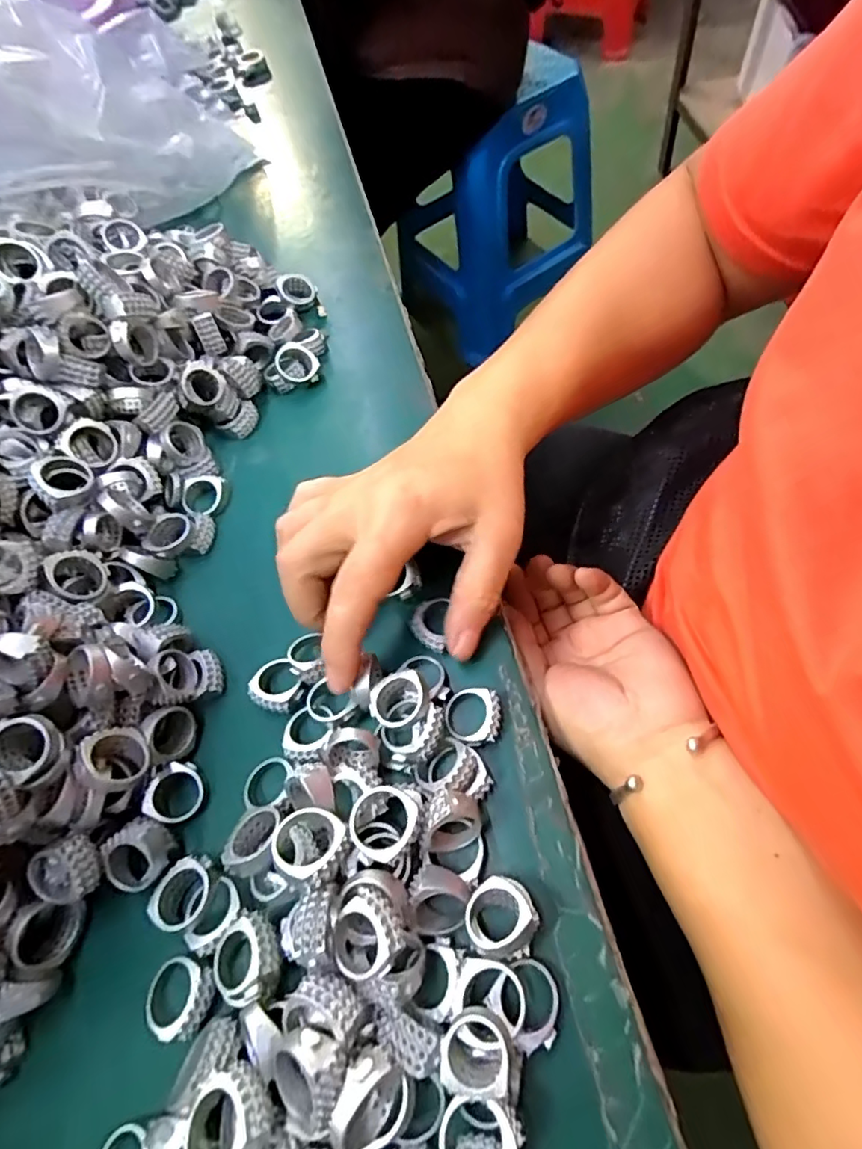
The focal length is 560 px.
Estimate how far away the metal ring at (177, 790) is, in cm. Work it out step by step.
Edge pixels: (173, 761), (173, 827)
Actual size ≈ 2.7 cm
Apparent size = 827 − 761 = 66 px
Distance from the camera = focal length × actual size ÷ apparent size = 560 × 2.7 ÷ 66 = 22.9 cm
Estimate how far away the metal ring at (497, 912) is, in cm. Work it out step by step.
Edge pixels: (500, 875), (500, 959)
Actual size ≈ 2.9 cm
Apparent size = 959 − 875 = 84 px
Distance from the camera = focal length × actual size ÷ apparent size = 560 × 2.9 ÷ 84 = 19.3 cm
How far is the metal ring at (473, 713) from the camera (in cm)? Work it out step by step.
Edge pixels: (473, 687), (473, 747)
Actual size ≈ 2.5 cm
Apparent size = 747 − 687 = 60 px
Distance from the camera = focal length × actual size ÷ apparent size = 560 × 2.5 ÷ 60 = 23.3 cm
